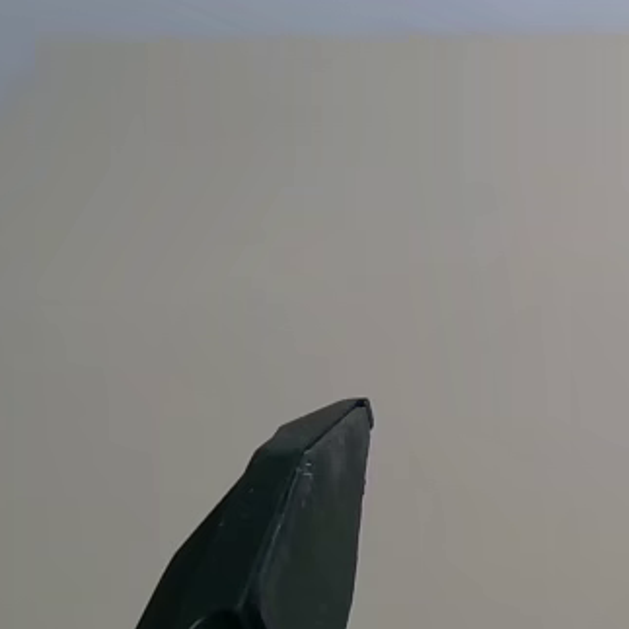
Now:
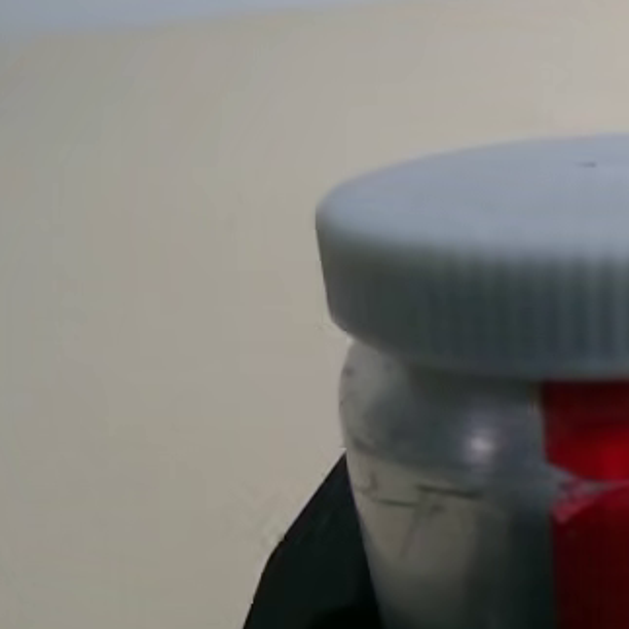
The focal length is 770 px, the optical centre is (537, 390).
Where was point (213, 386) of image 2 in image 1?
[594, 454]
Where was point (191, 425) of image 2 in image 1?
[592, 487]
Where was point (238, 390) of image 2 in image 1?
[614, 460]
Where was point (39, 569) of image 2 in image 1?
[536, 590]
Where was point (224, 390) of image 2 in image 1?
[604, 459]
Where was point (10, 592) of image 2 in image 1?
[525, 605]
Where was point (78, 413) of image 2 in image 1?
[503, 464]
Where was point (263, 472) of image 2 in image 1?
out of view
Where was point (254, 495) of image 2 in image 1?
out of view
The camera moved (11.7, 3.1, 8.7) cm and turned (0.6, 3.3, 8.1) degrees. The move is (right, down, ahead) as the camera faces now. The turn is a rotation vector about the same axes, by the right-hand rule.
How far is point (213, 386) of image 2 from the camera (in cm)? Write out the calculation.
Match in image 1: (594, 454)
Lens distortion: small
Without the rotation = (594, 454) rotated by (-0.6, -3.3, -8.1) degrees = (559, 456)
Disparity in x = 559 − 213 = 346 px
Pixels from centre = 559 − 537 = 22 px
Depth = (focal length × move right − pixels from centre × move ahead) ÷ disparity = (770 × 11.7 − 22 × 8.7) ÷ 346 = (9009 − 191.4) ÷ 346 = 8817.6 ÷ 346 = 25.5 cm
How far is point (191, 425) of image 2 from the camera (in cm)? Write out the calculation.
Match in image 1: (592, 487)
Lens distortion: small
Without the rotation = (592, 487) rotated by (-0.6, -3.3, -8.1) degrees = (561, 489)
Disparity in x = 561 − 191 = 370 px
Pixels from centre = 561 − 537 = 24 px
Depth = (focal length × move right − pixels from centre × move ahead) ÷ disparity = (770 × 11.7 − 24 × 8.7) ÷ 370 = (9009 − 208.8) ÷ 370 = 8800.2 ÷ 370 = 23.8 cm
